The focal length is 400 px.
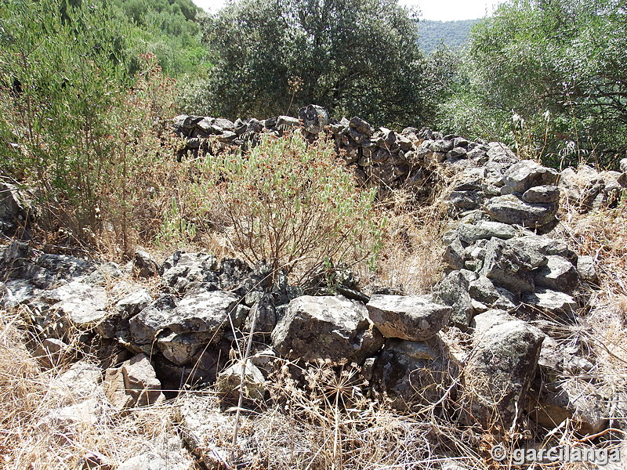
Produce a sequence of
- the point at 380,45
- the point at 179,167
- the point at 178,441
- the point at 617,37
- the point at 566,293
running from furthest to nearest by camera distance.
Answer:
1. the point at 380,45
2. the point at 617,37
3. the point at 179,167
4. the point at 566,293
5. the point at 178,441

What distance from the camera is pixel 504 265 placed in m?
2.94

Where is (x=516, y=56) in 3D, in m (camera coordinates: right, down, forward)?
(4.51, -3.95, 8.88)

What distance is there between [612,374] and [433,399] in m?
1.09

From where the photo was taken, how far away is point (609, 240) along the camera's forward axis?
3645mm

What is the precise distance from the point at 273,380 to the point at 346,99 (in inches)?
423

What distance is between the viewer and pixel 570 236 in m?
3.76

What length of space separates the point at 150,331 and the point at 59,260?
1.26 metres

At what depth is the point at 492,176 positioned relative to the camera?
4.87 m

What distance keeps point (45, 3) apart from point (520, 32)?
1010cm

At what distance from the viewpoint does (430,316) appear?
2.25 meters

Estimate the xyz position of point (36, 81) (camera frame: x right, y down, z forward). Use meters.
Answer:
(-2.45, -1.36, 3.54)

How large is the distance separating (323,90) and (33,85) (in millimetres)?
9334

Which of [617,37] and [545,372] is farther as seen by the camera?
[617,37]

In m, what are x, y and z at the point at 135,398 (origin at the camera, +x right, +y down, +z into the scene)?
(-1.03, 0.94, 2.31)

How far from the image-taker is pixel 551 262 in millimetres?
3133

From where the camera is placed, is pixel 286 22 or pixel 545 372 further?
pixel 286 22

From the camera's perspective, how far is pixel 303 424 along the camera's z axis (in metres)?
2.15

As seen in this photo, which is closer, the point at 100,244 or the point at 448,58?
the point at 100,244

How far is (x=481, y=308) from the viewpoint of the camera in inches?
108

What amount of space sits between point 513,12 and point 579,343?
36.5 ft

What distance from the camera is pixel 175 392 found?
2.45m

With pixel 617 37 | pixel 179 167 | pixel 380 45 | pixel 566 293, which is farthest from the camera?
pixel 380 45
